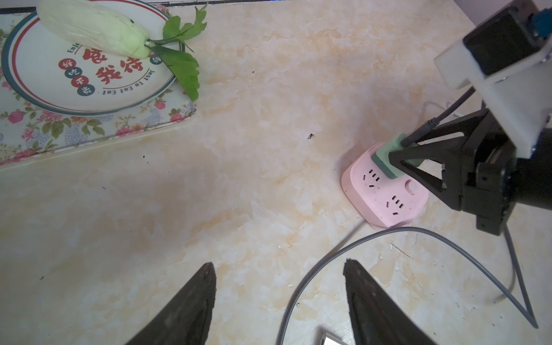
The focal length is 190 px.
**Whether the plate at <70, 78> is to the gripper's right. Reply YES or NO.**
NO

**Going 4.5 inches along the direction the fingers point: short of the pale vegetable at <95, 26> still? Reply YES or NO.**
YES

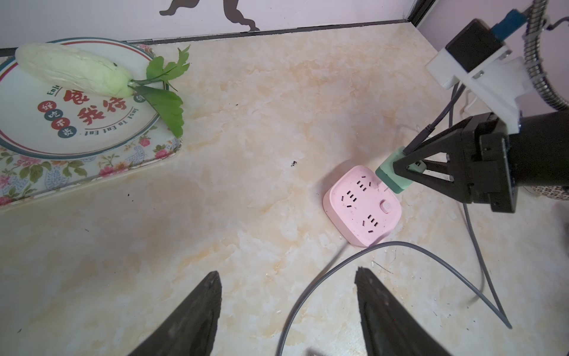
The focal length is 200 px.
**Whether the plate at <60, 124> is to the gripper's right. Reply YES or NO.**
NO

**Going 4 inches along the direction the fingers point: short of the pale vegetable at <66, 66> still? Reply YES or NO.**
YES

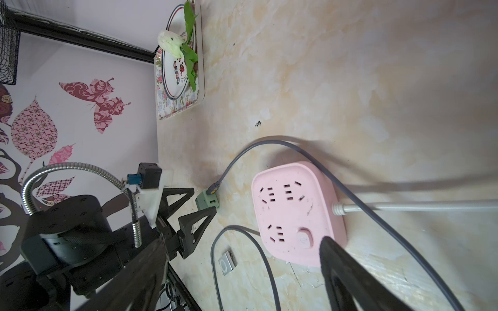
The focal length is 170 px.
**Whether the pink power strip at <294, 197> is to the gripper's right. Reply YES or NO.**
YES

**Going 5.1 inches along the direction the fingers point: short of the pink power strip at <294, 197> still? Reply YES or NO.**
NO

